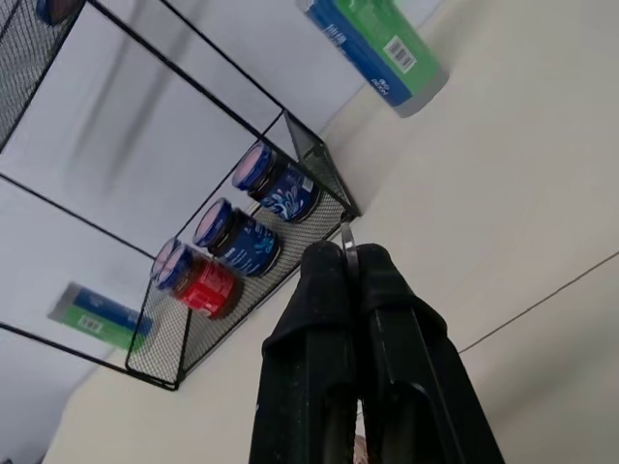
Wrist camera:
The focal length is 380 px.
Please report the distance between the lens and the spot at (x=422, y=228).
~0.267 m
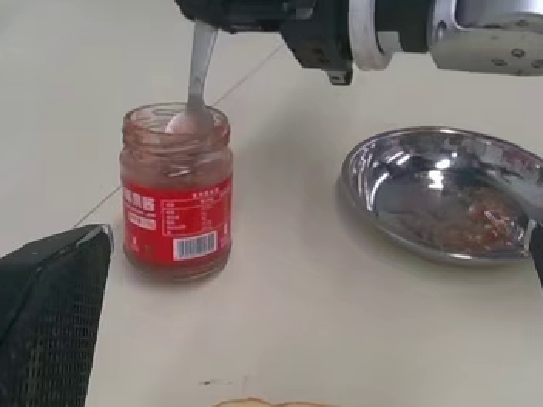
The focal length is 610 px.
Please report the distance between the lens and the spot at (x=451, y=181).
~0.392 m
